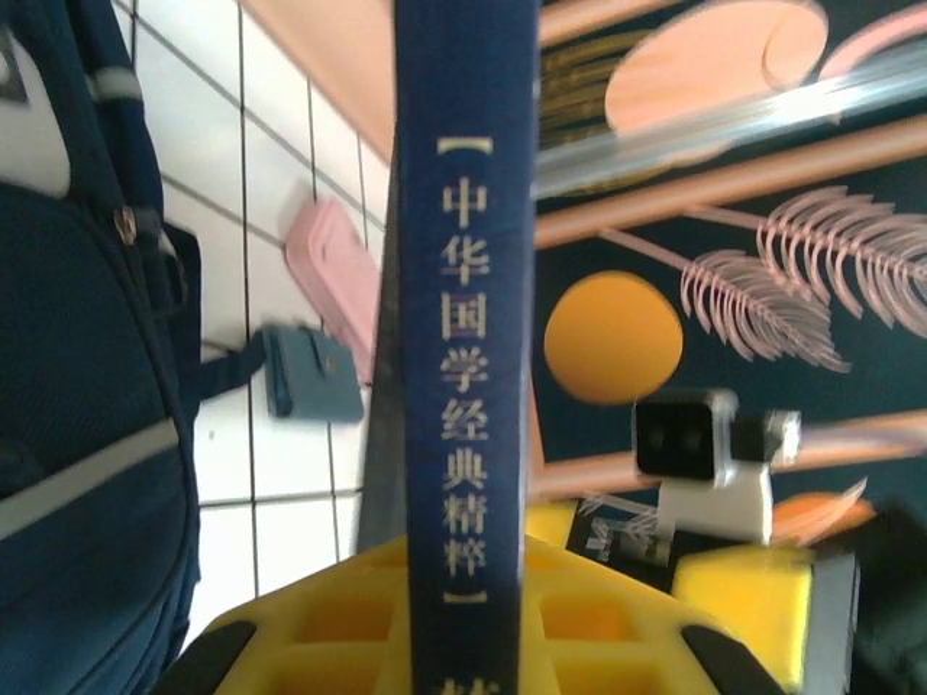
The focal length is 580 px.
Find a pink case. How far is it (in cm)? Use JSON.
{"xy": [336, 271], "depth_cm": 48.3}
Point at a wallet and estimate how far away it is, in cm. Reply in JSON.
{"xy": [310, 375], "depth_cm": 43.9}
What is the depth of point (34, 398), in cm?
17.8
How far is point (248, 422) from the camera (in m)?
0.39
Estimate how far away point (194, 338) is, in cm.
33.3
